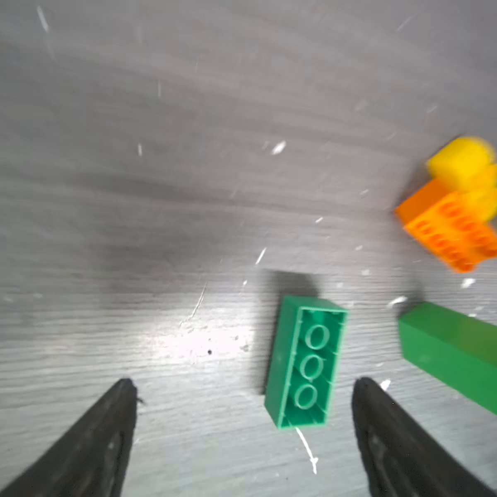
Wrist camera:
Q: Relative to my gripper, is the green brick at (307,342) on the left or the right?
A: Right.
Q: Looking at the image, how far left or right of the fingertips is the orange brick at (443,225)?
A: Right: 125 millimetres.
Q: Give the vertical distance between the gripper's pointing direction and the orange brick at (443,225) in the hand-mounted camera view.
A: Up: 18 millimetres.
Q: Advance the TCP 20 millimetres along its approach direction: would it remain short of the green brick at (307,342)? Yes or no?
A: Yes.
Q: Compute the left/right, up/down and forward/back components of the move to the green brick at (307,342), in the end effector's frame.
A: Right: 36 millimetres; down: 24 millimetres; forward: 46 millimetres.
